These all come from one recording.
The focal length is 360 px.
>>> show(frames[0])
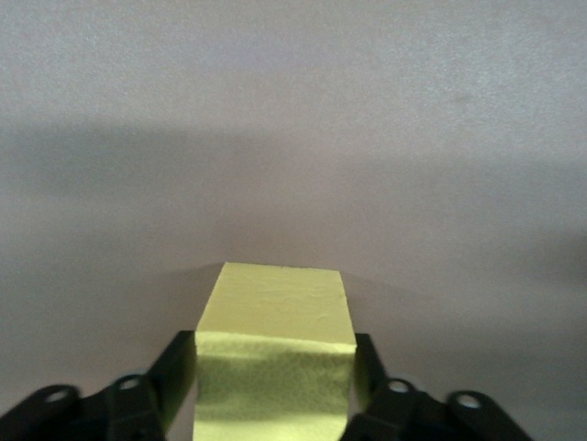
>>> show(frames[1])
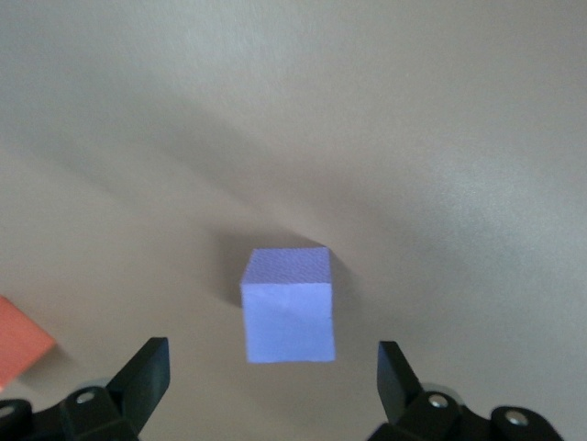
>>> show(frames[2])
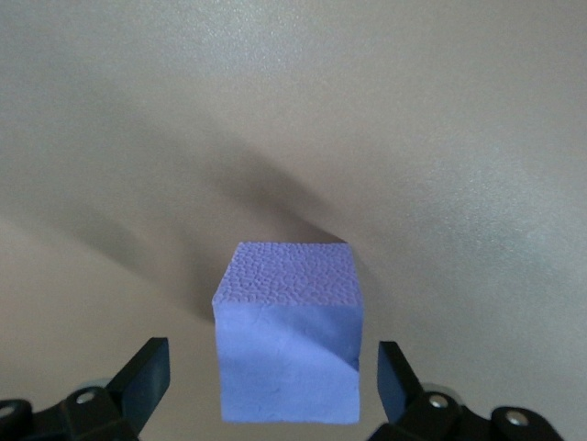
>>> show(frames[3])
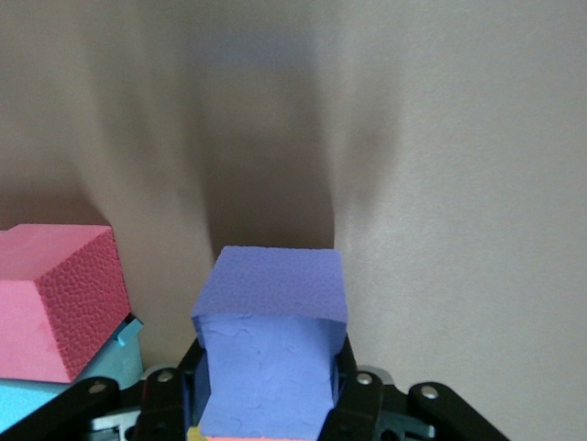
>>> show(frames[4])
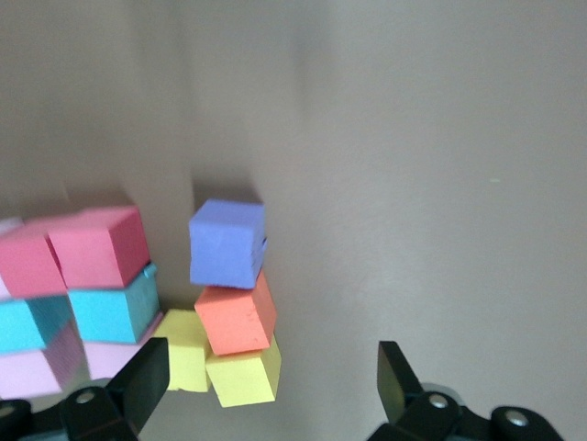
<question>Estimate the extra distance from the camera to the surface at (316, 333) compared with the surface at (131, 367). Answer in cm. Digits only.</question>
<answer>28.9</answer>
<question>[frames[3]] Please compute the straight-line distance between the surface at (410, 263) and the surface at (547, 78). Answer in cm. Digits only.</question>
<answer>10.4</answer>
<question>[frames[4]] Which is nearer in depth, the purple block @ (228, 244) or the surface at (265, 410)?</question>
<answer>purple block @ (228, 244)</answer>
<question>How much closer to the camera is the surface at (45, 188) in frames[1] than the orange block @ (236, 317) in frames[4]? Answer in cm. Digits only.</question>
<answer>5.1</answer>
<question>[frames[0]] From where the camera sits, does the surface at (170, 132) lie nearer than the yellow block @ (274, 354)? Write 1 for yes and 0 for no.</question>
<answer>0</answer>
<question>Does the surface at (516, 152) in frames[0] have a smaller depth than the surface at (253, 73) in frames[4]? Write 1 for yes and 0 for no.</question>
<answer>1</answer>
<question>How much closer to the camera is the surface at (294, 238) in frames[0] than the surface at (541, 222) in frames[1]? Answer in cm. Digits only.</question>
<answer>9.1</answer>
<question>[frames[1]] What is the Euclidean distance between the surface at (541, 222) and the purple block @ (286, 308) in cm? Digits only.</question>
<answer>20.4</answer>
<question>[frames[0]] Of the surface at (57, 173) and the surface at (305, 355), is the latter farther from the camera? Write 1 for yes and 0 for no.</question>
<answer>0</answer>
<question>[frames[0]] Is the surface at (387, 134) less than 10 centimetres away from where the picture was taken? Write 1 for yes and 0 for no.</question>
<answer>0</answer>
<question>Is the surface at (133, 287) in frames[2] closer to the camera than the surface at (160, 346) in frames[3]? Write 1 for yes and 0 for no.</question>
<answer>1</answer>
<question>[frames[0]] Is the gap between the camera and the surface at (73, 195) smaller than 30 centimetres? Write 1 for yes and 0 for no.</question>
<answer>1</answer>
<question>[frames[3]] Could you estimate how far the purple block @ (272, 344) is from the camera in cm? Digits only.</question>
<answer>13.3</answer>
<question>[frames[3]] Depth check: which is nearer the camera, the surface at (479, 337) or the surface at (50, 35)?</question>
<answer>surface at (50, 35)</answer>
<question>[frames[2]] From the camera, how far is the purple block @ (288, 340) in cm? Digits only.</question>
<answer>14.1</answer>
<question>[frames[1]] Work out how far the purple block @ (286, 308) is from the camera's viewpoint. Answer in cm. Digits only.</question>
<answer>23.4</answer>
